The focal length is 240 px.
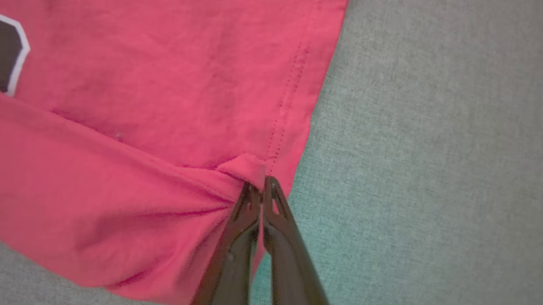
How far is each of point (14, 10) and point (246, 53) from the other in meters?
0.105

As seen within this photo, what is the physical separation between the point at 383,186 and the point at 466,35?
0.377ft

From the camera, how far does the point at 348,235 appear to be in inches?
5.28

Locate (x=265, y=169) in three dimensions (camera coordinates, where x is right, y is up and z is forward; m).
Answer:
(-0.003, -0.008, 0.108)

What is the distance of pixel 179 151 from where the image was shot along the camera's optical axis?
108 mm

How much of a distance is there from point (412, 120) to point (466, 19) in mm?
84

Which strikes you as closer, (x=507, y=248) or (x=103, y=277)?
(x=103, y=277)

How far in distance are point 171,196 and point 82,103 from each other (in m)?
0.057

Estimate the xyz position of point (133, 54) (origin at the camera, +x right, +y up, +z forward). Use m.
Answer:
(-0.062, 0.044, 0.103)

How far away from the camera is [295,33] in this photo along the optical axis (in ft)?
0.384

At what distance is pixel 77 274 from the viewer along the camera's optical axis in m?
0.100

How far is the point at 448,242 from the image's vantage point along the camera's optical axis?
14.8 centimetres

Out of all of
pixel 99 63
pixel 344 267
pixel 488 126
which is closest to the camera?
pixel 99 63

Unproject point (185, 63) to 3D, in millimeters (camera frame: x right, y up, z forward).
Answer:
(-39, 41, 107)

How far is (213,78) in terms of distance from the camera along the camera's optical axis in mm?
110

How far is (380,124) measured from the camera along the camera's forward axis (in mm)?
138

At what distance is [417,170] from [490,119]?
0.066m

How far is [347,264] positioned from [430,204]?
0.060 m

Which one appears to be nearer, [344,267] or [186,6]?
[186,6]

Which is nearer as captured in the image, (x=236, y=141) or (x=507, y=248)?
(x=236, y=141)

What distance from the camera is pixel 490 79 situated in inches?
6.26

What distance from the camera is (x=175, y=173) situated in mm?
101

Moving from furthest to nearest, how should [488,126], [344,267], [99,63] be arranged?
[488,126] → [344,267] → [99,63]
